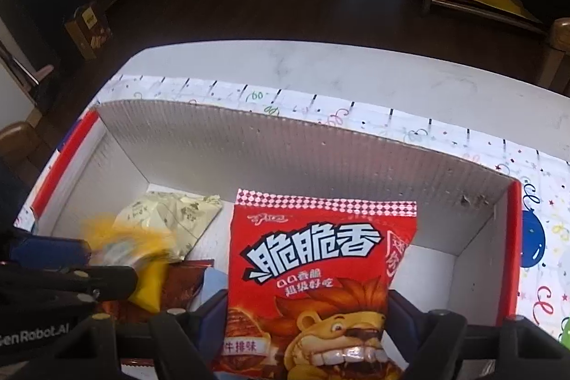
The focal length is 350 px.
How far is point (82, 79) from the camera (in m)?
1.581
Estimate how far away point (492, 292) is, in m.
0.146
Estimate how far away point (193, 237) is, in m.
0.237
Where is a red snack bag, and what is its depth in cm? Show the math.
Location: (312, 267)
Opposite edges: (228, 278), (386, 296)
Size in the image = √((386 − 228)² + (296 − 278)²) = 159 px
Real size ≈ 6.4 cm
Distance = focal length × real size ÷ size in the image = 350 × 6.4 ÷ 159 = 14.1 cm
